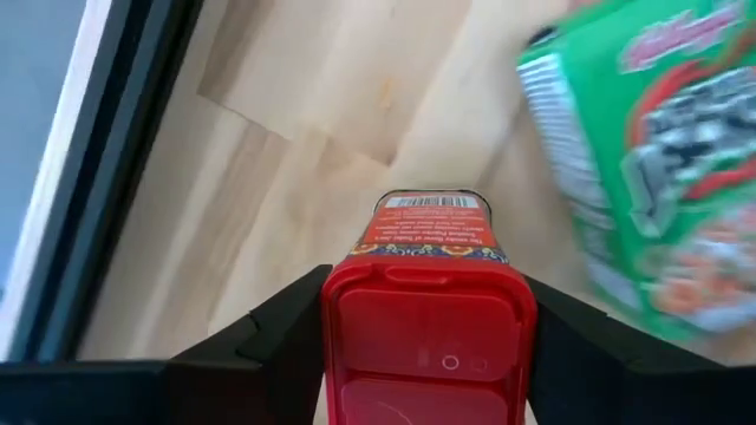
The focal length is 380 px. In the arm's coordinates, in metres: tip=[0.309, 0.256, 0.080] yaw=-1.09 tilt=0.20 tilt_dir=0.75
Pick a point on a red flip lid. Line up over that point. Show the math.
Red flip lid: pixel (428, 294)
Where the gripper would land: (416, 282)
Error right in the picture ≈ 0.001 m
Error up in the picture ≈ 0.008 m, ignoring height (the point only appears below the landing spot because of the viewpoint)
Picture right, in the arm's axes = (cos(yaw), sin(yaw)) = (cos(-1.09), sin(-1.09)) = (0.462, -0.887)
Picture up, in the arm's axes = (-sin(yaw), cos(yaw)) = (0.887, 0.462)
Move = error right * picture right + error up * picture up = 0.001 * (0.462, -0.887) + 0.008 * (0.887, 0.462) = (0.008, 0.003) m
Target = tip + move = (0.309, 0.256) + (0.008, 0.003) = (0.317, 0.259) m
Length of the move = sqrt(0.008^2 + 0.003^2) = 0.009 m
Already lined up (within 0.02 m)? 0.009 < 0.02, so yes
